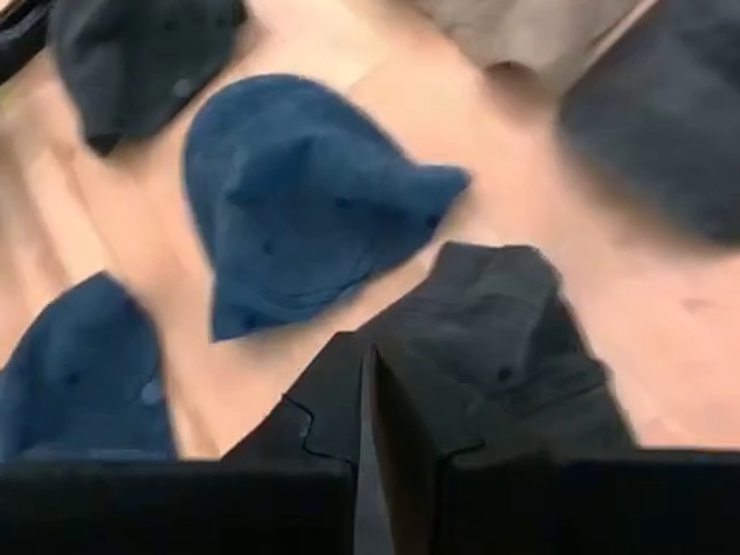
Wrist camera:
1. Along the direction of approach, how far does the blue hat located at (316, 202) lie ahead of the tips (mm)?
around 261 millimeters
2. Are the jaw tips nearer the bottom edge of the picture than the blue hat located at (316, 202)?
yes
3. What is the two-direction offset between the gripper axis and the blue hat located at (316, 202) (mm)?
left by 1 millimeter / down by 35 millimeters
